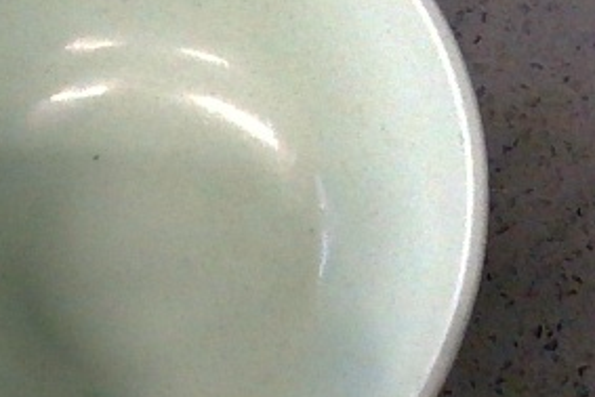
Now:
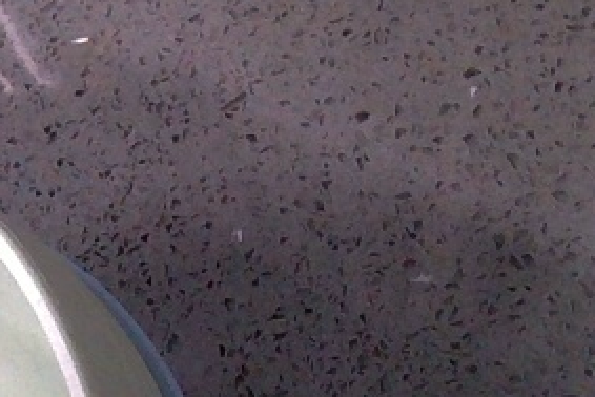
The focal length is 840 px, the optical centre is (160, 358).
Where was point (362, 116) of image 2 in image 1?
out of view
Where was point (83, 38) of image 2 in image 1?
out of view
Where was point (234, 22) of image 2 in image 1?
out of view
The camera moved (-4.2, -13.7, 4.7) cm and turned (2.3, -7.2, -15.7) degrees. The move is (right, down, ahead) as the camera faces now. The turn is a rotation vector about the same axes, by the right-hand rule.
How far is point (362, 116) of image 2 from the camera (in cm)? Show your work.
In image 1: out of view, so can't triangulate
Estimated depth ≈ 19.2 cm
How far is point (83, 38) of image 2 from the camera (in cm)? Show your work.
In image 1: out of view, so can't triangulate
Estimated depth ≈ 21.6 cm
